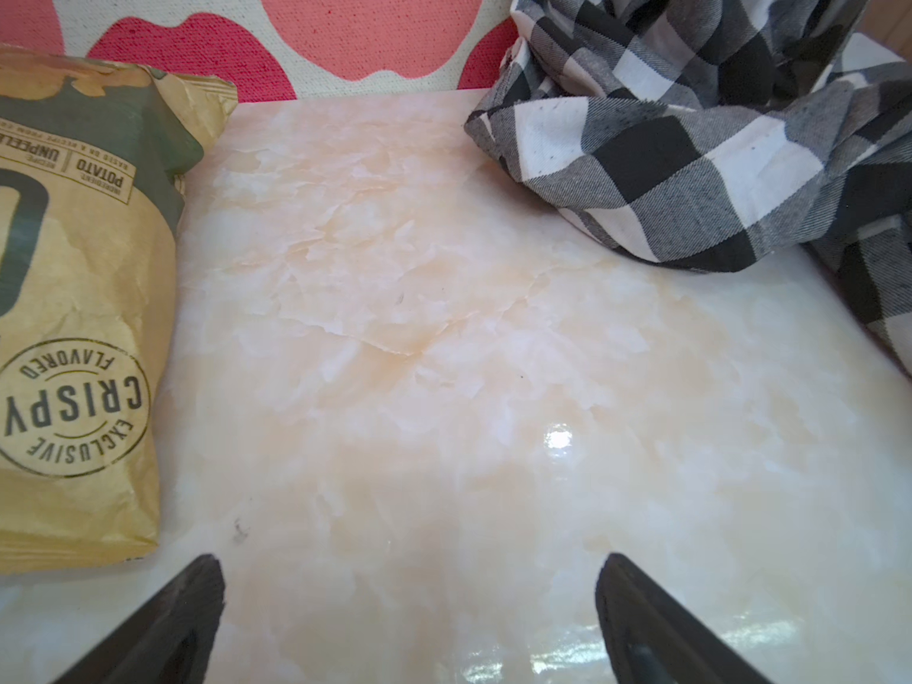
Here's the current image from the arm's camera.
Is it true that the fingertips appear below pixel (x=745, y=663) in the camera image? No.
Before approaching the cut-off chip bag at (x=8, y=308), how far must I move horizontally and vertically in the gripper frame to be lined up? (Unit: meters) Left by 0.132 m / up by 0.041 m.
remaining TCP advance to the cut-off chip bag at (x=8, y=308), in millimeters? 58 mm.
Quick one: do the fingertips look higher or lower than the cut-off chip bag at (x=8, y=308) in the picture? Lower.
